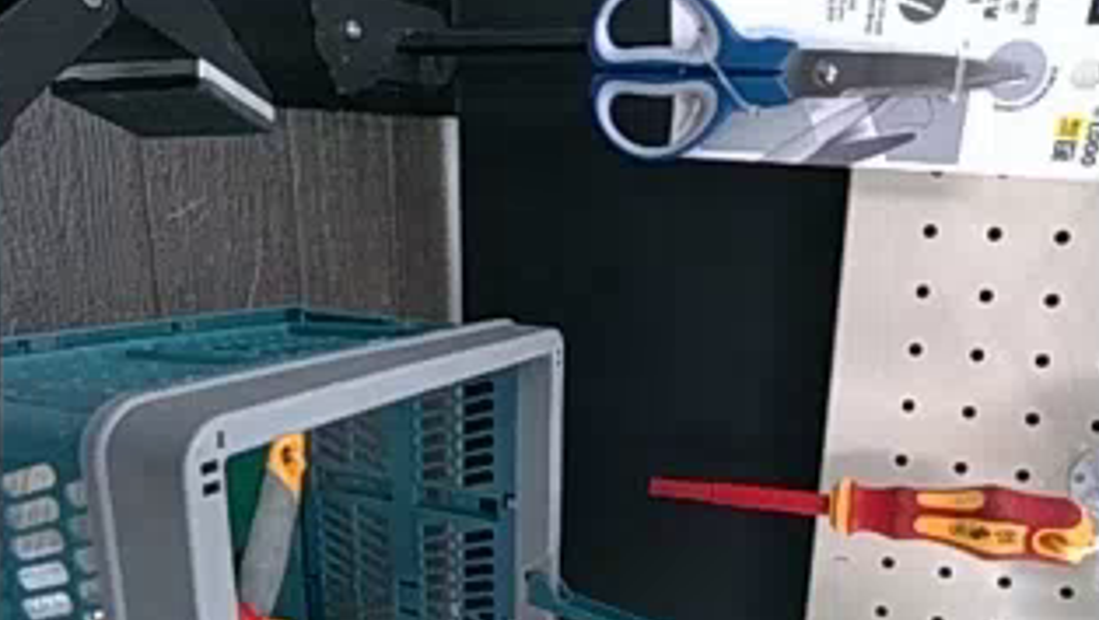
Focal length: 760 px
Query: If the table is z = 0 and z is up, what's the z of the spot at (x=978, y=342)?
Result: ~13.5 in
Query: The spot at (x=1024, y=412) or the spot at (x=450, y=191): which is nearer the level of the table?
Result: the spot at (x=450, y=191)
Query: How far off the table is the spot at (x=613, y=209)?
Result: ~5.0 in
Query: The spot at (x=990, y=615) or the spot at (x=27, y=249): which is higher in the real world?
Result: the spot at (x=990, y=615)
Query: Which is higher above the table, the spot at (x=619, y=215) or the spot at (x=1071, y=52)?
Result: the spot at (x=1071, y=52)
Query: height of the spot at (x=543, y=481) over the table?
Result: ~5.9 in
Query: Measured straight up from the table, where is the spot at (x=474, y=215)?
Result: ~0.8 in
